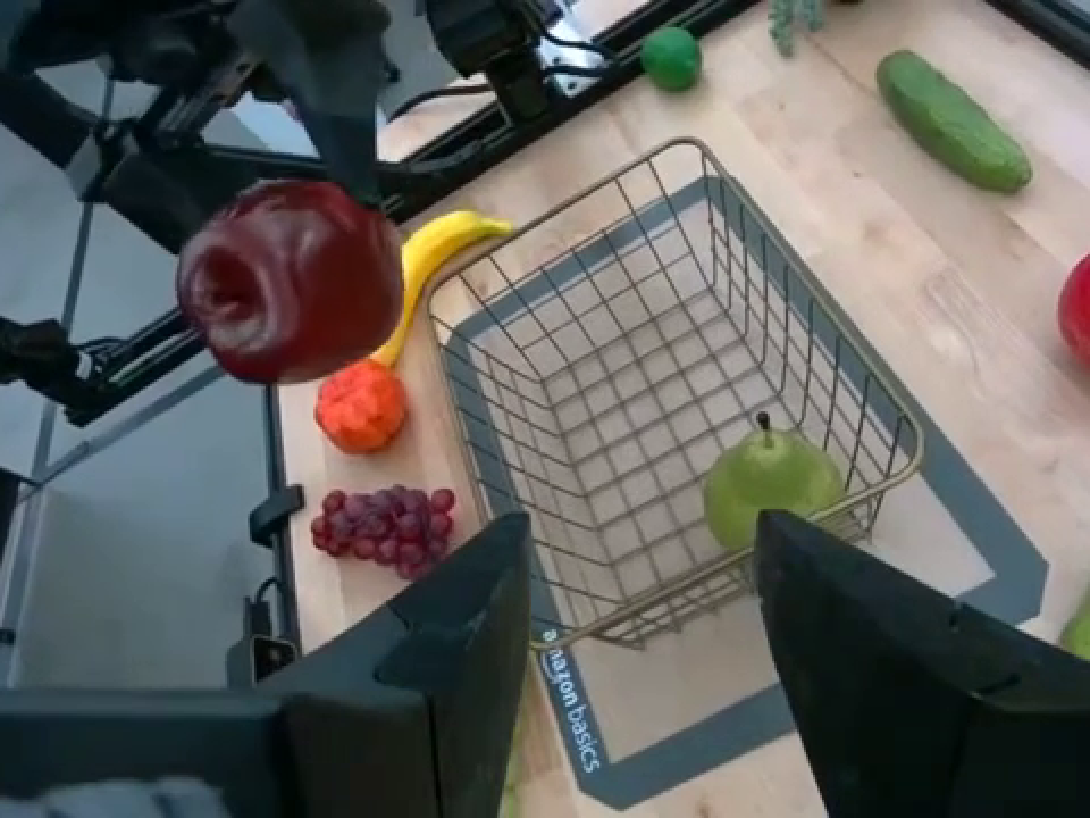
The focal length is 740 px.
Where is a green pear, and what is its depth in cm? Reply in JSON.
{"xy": [773, 473], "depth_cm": 39.3}
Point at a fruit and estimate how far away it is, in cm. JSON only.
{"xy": [948, 123], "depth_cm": 51.8}
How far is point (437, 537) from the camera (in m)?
0.548
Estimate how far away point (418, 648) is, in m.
0.064
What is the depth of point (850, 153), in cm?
57.9
